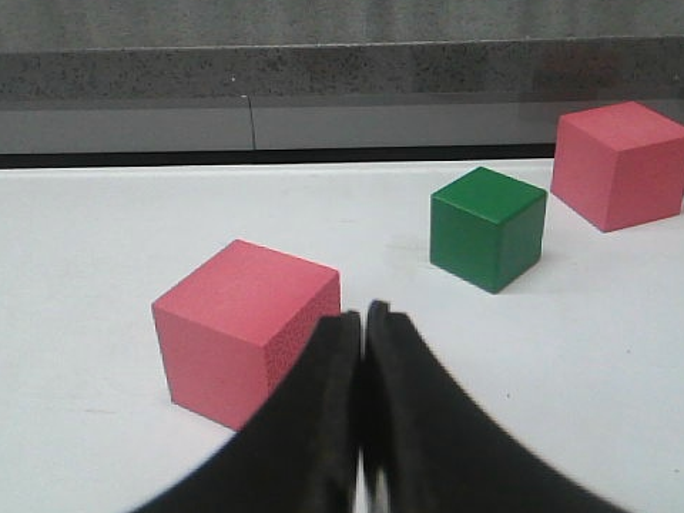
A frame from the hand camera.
In this image, the depth of pixel column 168, row 141 is roughly 0.558 meters.
Pixel column 389, row 284 appears at a camera distance of 0.420 meters.
From the lens, pixel column 56, row 500 is about 0.309 meters away.
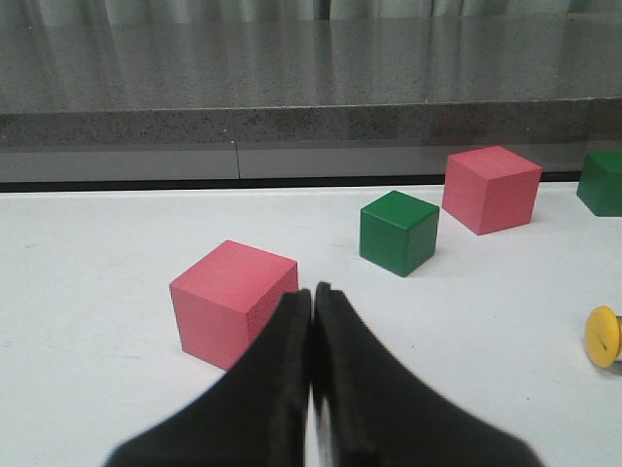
In this image, the depth of pixel column 351, row 256 is roughly 0.434 meters.
Pixel column 446, row 391 appears at a camera distance of 0.303 meters.
From the lens, pixel column 410, row 347 is about 0.336 meters away.
